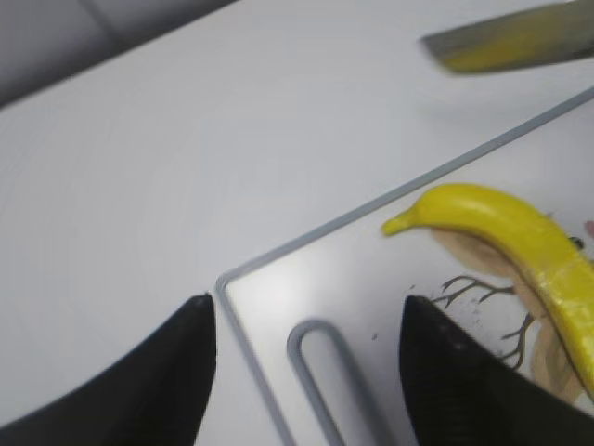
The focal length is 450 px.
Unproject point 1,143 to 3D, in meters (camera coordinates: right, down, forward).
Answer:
(-0.249, -0.055, 0.384)

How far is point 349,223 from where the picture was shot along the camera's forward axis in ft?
1.092

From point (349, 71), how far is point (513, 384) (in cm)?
32.4

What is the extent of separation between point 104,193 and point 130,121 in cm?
6.4

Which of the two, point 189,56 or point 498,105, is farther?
point 189,56

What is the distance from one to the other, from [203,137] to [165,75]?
0.224 ft

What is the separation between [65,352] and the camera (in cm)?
33.4

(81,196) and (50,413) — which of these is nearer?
(50,413)

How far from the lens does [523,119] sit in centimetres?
34.3

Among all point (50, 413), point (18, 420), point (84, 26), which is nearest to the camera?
point (50, 413)

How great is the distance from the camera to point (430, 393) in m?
0.103

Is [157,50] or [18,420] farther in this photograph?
[157,50]

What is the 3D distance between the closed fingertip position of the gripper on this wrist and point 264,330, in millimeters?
207

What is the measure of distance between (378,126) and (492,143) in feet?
0.276

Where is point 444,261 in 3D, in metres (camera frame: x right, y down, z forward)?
(0.101, 0.036, 0.319)

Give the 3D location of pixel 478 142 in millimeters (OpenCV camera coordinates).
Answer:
(133, -50, 342)

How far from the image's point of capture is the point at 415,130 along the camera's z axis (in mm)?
351

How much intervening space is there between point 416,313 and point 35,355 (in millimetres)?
324

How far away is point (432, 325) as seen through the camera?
3.94 inches

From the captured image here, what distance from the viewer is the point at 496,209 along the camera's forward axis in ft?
0.961

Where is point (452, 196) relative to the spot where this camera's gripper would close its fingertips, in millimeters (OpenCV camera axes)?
(98, -41, 181)

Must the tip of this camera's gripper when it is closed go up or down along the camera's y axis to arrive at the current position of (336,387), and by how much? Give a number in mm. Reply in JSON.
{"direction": "down", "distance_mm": 87}

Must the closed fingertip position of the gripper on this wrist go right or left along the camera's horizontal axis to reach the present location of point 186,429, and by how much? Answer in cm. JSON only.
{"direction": "left", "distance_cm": 2.8}

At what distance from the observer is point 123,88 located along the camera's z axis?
0.387 metres

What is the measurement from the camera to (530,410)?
7.0cm

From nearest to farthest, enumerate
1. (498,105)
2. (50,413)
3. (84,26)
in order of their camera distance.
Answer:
1. (50,413)
2. (498,105)
3. (84,26)

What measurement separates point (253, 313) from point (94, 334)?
119 millimetres
